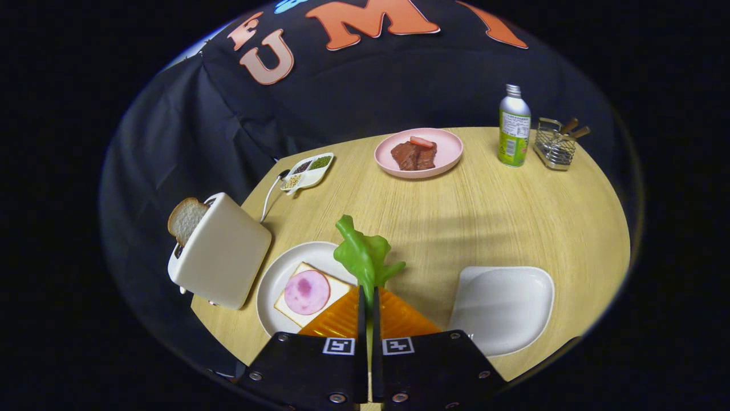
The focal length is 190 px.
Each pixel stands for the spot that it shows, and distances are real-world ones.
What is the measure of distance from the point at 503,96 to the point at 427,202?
1.636 feet

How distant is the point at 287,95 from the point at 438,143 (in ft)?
2.182

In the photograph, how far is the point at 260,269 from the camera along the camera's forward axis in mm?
324

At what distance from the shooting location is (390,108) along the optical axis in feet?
1.772

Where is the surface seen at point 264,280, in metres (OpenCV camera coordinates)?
(-0.180, 0.132, 0.264)

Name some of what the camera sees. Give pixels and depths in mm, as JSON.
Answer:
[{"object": "greens", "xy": [362, 254], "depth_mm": 150}, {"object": "plate", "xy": [274, 285], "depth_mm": 268}, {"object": "bread", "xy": [336, 289], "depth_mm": 231}, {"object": "toaster", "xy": [219, 257], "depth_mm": 236}]

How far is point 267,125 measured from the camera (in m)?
0.795

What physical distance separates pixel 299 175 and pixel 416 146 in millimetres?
344

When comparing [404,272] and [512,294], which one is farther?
[404,272]

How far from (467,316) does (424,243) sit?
0.446 ft

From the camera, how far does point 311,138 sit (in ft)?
2.591

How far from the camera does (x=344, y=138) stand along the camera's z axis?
2.387 ft

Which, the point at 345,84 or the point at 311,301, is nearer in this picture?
the point at 311,301

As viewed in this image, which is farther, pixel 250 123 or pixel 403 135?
pixel 250 123

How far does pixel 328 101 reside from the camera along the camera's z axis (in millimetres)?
582

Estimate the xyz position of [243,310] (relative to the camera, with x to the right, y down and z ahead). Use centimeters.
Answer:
(-25.6, 22.6, 26.2)

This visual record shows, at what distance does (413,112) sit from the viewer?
1.719 ft

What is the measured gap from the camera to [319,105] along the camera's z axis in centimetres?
61.1
